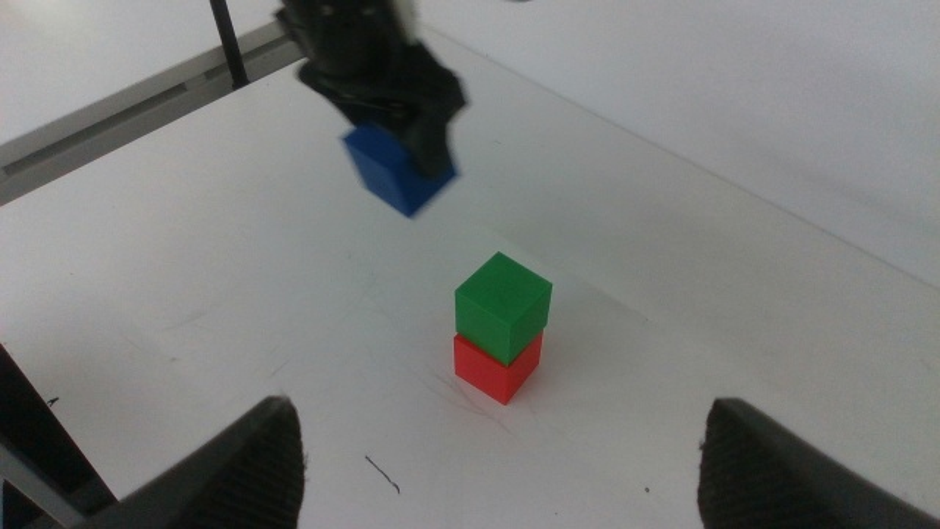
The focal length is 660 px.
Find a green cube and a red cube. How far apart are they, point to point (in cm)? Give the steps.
Green cube: pixel (501, 303), depth ≈ 45.7 cm
Red cube: pixel (497, 366), depth ≈ 48.6 cm
Difference in the image plane ≈ 4.8 cm
Depth difference = 48.6 − 45.7 = 2.9 cm
Total distance = √(difference in the image plane² + depth difference²) = √(4.8² + 2.9²) = 5.6 cm
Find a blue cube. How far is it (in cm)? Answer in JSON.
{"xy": [397, 166], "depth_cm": 39.7}
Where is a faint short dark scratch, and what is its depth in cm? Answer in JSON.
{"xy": [384, 473], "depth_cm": 48.5}
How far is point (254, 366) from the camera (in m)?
0.55
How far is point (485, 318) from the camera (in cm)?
45.8
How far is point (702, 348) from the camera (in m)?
0.56
